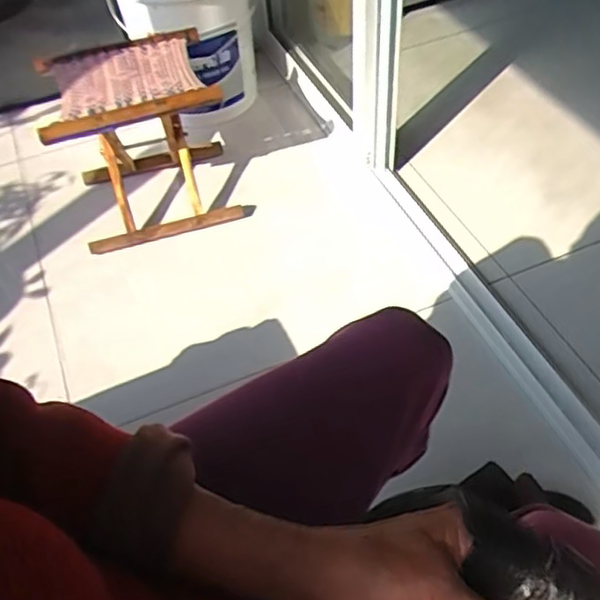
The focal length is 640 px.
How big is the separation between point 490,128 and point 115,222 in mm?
840

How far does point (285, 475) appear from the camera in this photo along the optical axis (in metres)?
0.501

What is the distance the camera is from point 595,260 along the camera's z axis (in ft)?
3.889

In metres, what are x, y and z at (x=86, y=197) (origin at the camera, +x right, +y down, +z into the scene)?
(-0.461, -0.221, 1.378)

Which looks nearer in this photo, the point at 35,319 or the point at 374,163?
the point at 35,319

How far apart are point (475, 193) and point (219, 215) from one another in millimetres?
519

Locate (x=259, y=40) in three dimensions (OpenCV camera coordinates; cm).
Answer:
(-9.9, -62.6, 154.1)

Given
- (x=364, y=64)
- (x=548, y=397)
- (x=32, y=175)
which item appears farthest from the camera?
(x=32, y=175)

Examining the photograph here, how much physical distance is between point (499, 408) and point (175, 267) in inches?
25.96

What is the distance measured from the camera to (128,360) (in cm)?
121.6

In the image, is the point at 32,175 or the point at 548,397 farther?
the point at 32,175

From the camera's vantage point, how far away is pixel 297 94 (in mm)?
1566

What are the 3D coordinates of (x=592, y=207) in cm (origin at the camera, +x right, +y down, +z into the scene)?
(58.7, -18.6, 128.0)

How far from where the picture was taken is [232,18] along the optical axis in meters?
1.384

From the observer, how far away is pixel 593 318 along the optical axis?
112.1cm

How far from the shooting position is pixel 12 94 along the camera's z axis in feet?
4.982

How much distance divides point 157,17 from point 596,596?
4.417 ft

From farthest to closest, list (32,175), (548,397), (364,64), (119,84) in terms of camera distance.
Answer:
1. (32,175)
2. (364,64)
3. (119,84)
4. (548,397)

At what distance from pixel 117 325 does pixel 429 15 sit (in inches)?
49.12

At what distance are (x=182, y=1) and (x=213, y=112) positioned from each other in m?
0.265

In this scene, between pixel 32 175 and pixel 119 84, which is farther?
pixel 32 175

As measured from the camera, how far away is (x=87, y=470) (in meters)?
0.323

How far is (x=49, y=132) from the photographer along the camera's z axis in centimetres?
104.5
